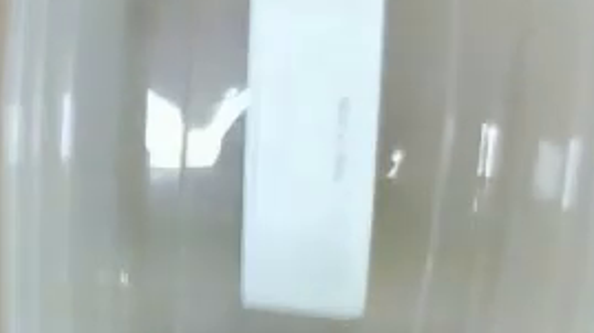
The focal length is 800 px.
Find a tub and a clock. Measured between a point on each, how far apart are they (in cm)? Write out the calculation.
Tub: at (58, 270), depth ≈ 30.3 cm
Clock: at (316, 137), depth ≈ 28.0 cm
Difference in the image plane ≈ 10.6 cm
Depth difference = 30.3 − 28.0 = 2.3 cm
Straight-line distance = √(difference in the image plane² + depth difference²) = √(10.6² + 2.3²) = 10.8 cm
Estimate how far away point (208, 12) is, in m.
0.344
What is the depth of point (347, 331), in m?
0.372
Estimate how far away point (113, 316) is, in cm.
38.3
